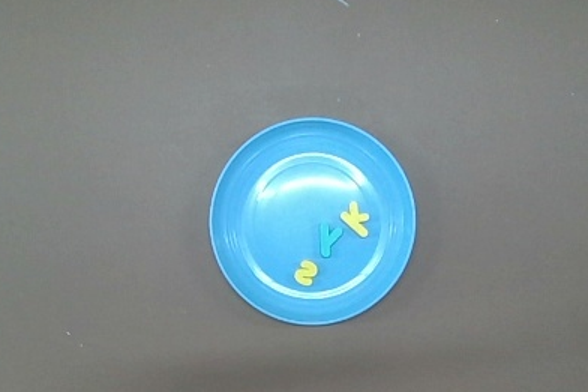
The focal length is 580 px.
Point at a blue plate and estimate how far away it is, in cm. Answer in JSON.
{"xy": [311, 209], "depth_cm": 57.1}
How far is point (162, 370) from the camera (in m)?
0.592
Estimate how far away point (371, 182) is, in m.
0.565
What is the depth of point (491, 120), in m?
0.568
